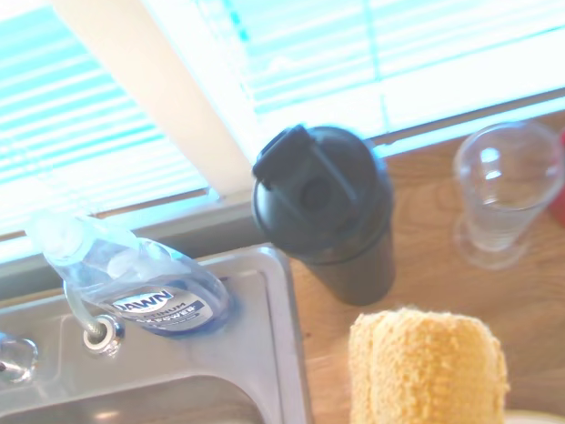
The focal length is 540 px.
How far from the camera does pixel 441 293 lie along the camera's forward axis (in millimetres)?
527

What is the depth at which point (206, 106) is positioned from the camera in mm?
567

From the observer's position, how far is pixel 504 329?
0.501 meters

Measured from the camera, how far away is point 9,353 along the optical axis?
59.8cm

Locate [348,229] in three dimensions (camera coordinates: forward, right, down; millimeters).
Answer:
(352, 43, 12)

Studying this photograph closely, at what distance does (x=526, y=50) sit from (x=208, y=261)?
1.430ft

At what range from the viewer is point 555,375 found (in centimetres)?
47.8

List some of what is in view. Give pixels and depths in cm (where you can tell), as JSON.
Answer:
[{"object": "cloth", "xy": [426, 372]}, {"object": "dark shaker bottle", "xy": [328, 208], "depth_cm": 34.3}]

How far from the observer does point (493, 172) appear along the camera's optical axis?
44.2cm

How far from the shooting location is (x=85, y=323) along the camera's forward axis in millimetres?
575

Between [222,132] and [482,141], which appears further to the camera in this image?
[222,132]

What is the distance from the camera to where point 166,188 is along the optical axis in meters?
0.727

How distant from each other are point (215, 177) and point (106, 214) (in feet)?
0.585

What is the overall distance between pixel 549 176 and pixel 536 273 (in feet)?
0.490

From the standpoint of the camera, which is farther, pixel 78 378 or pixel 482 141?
pixel 78 378

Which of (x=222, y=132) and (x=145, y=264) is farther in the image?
(x=222, y=132)

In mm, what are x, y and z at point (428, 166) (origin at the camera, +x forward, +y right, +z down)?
(577, 154, -49)

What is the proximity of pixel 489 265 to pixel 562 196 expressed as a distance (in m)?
0.097
